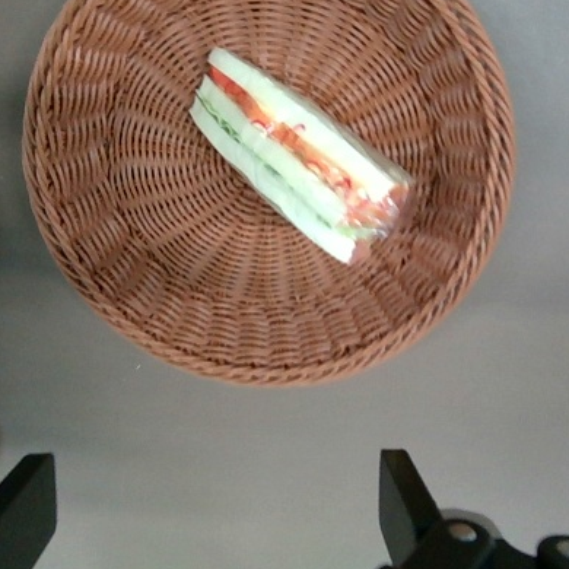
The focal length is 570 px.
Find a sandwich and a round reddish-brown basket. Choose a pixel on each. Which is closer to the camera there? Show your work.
Sandwich: pixel (304, 153), depth ≈ 28.7 cm
Round reddish-brown basket: pixel (120, 273), depth ≈ 38.4 cm
Comparison: 28.7 < 38.4
Closer to the camera: sandwich
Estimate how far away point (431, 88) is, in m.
0.357
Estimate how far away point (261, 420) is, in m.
0.466
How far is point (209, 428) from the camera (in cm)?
46.8
